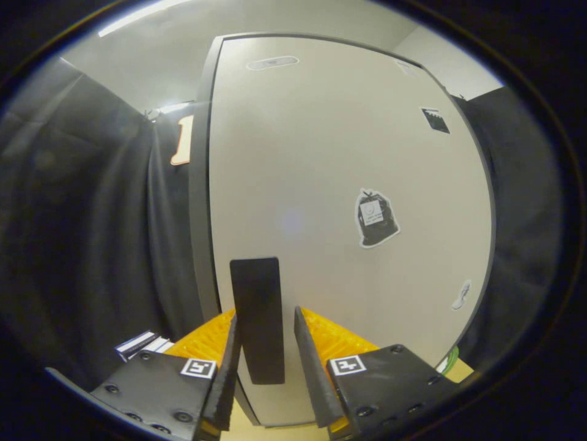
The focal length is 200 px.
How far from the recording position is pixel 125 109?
21.31 inches

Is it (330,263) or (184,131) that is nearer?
(330,263)

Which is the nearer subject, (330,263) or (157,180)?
(330,263)

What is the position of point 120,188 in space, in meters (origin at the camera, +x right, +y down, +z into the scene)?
(-0.666, -0.154, 0.559)

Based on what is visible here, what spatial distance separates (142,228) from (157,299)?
13.51 inches

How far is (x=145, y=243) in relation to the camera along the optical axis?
64.0 cm

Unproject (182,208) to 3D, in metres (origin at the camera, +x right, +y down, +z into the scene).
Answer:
(-0.407, -0.055, 0.659)

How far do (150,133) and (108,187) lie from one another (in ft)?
1.344

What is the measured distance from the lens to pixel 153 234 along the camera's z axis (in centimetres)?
65.2

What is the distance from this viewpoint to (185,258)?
2.086 ft

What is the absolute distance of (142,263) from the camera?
23.81 inches

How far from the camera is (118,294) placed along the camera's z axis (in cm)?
47.5

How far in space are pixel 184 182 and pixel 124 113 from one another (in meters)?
0.564

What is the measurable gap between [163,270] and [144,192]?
1.260 ft

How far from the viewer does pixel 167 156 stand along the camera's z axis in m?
0.699

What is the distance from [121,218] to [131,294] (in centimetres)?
33.8

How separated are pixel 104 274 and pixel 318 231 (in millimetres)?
767

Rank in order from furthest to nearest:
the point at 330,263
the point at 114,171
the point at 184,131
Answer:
the point at 184,131
the point at 114,171
the point at 330,263

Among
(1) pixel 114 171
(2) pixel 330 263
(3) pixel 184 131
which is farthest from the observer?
(3) pixel 184 131

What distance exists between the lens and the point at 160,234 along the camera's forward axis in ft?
2.136

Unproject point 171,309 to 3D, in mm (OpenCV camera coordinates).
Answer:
(-475, 403, 614)

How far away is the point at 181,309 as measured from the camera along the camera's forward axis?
2.008 feet
